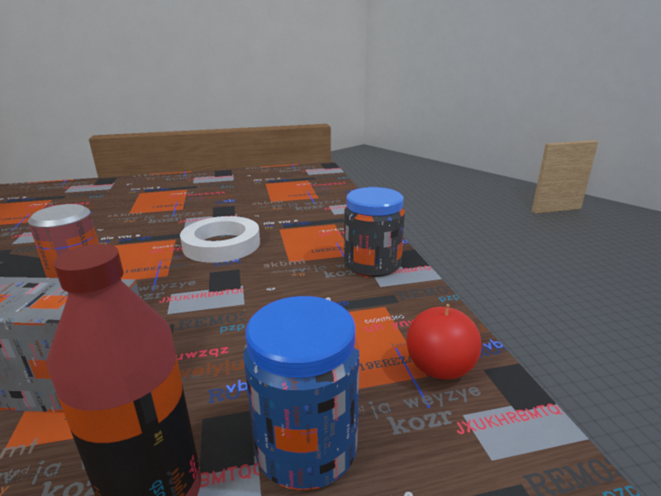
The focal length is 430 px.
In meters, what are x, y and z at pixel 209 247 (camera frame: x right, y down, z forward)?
(-0.168, -0.001, 0.603)

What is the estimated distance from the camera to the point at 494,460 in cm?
32.3

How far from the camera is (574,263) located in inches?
86.13

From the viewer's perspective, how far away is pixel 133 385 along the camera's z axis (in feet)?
0.755

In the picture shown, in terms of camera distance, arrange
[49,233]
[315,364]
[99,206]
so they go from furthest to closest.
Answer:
[99,206], [49,233], [315,364]

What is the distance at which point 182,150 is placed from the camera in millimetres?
1550

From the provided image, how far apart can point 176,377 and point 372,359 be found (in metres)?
0.215

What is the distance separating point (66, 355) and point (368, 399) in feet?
0.796

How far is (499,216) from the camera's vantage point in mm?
2769

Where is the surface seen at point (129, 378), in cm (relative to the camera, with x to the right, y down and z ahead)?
(-10.5, 6.8, 22.7)

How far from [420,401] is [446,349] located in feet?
0.170

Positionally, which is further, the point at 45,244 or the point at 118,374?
the point at 45,244

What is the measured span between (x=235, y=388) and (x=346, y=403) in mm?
150

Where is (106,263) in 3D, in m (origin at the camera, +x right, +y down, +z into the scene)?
(-0.113, 0.008, 0.218)

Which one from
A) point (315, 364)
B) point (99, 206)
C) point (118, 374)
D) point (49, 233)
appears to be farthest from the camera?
point (99, 206)

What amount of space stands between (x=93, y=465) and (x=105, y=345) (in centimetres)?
8.2

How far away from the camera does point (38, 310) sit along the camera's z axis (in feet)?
1.119

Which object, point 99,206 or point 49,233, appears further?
point 99,206

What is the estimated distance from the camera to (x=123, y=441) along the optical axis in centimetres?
24.0

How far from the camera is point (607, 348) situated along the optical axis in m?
1.591

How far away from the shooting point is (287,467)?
289 millimetres

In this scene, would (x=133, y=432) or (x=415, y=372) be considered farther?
(x=415, y=372)

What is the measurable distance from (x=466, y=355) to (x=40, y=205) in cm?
83.6
